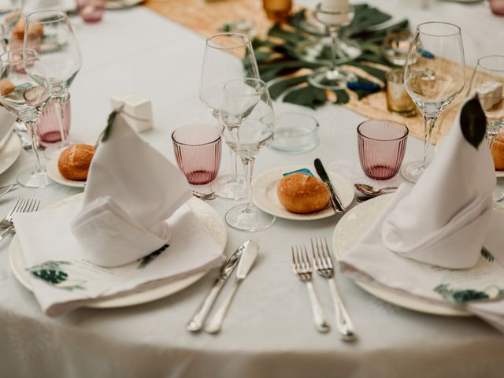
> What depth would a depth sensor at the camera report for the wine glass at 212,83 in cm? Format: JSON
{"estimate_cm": 134.1}
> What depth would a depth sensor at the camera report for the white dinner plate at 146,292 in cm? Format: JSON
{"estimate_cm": 110.7}
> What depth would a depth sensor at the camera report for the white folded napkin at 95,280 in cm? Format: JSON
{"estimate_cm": 111.9}
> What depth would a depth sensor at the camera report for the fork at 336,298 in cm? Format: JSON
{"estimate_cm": 109.3}
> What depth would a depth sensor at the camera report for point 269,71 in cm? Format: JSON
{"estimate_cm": 176.7}
